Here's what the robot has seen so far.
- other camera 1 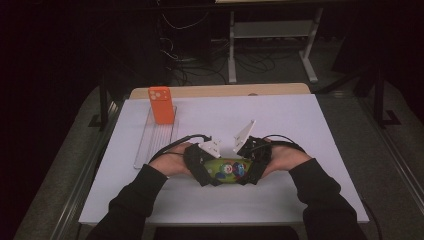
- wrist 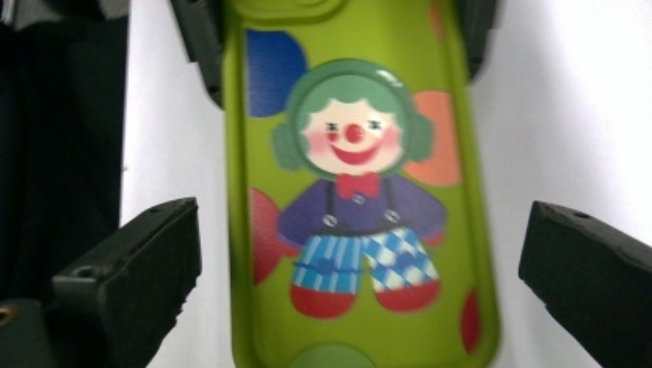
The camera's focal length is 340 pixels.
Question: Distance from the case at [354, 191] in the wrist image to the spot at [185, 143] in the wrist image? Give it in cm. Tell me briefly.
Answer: About 12.0 cm, straight-line.

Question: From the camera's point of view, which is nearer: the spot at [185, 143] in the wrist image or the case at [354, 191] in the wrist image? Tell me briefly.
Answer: Going with the case at [354, 191] in the wrist image.

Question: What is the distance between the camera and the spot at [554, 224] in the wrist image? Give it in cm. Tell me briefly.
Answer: About 7.7 cm.

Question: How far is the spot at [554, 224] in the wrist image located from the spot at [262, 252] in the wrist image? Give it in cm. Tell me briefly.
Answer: Roughly 7.4 cm.

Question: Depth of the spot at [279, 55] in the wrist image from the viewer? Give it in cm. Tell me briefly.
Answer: 11.0 cm from the camera.

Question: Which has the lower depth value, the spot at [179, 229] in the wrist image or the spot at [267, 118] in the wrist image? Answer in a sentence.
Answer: Pretty sure it's the spot at [179, 229] in the wrist image.

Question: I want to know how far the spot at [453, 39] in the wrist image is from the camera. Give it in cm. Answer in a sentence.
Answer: The camera is 10.8 cm from the spot at [453, 39] in the wrist image.

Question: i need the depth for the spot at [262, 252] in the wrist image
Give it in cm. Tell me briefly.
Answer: About 9.9 cm from the camera.

